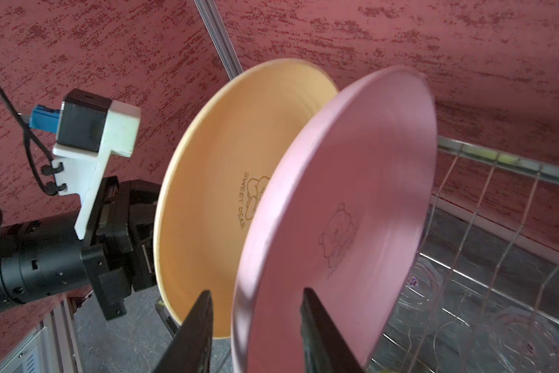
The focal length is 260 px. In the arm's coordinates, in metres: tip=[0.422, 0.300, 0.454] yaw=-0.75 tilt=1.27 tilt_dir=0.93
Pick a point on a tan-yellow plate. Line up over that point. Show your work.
Tan-yellow plate: at (238, 138)
Spot straight below the gripper: (249, 305)
Gap right in the image ≈ -0.011 m
Gap up in the image ≈ 0.102 m
Image right, in the arm's axes = (cos(yaw), sin(yaw)) = (cos(-0.75), sin(-0.75)) = (0.732, -0.682)
Image up, in the arm's axes = (-sin(yaw), cos(yaw)) = (0.682, 0.732)
Move = gap right · image right + gap up · image up = -0.011 · (0.732, -0.682) + 0.102 · (0.682, 0.732) = (0.062, 0.082) m
New position = tip + move = (0.422, 0.300) + (0.062, 0.082) = (0.484, 0.382) m
Length of the move = √(0.062² + 0.082²) = 0.103 m
Lined up already (within 0.02 m)? 0.103 ≥ 0.02, so no
